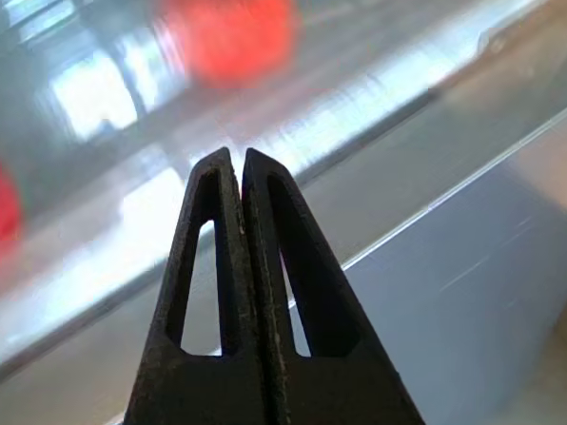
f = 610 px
1. please estimate depth for the surface at (432, 6)
Tell me briefly.
The surface at (432, 6) sits 37.9 cm from the camera.
2. Depth estimate for the surface at (373, 177), please. Answer in a sentence.
From the viewpoint of this photo, the surface at (373, 177) is 36.1 cm away.
3. For this image, determine the depth of the surface at (393, 208). Answer in a sentence.
The surface at (393, 208) appears at a camera distance of 34.9 cm.
4. what depth is the surface at (392, 280) at
Answer in a sentence.
The surface at (392, 280) lies at roughly 38.8 cm from the camera.
5. dist the surface at (392, 280) to the surface at (393, 208)? Answer in a sentence.
Measured point to point, the surface at (392, 280) and the surface at (393, 208) are 5.8 cm apart.
6. Can you measure the surface at (369, 194) to the surface at (432, 6)? Answer in a sentence.
In the real scene, the surface at (369, 194) and the surface at (432, 6) are separated by 12.2 cm, point to point.
7. How far is the surface at (369, 194) from where the picture was taken? Answer in a sentence.
Measured from the camera, the surface at (369, 194) is 35.5 cm away.
8. Give the 3D distance separating the surface at (421, 176) and the surface at (378, 156). Answer in a sentence.
The real-world distance between the surface at (421, 176) and the surface at (378, 156) is approximately 2.7 cm.
